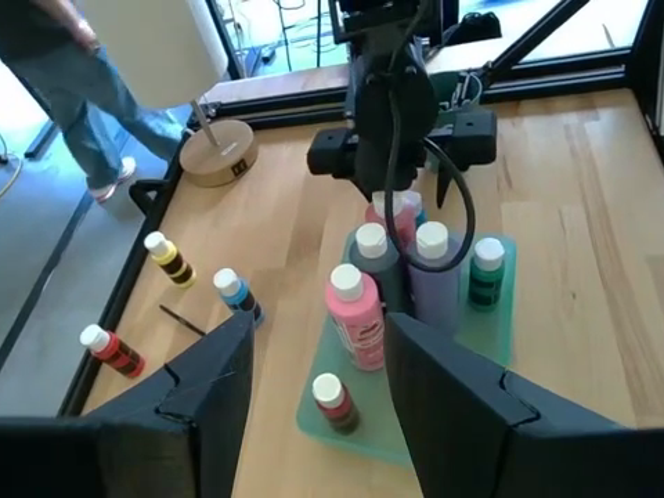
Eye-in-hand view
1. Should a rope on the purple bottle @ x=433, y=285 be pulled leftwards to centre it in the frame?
Yes
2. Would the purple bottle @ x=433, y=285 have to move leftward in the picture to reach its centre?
Yes
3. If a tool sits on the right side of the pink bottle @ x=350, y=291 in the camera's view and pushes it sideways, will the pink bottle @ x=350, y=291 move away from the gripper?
No
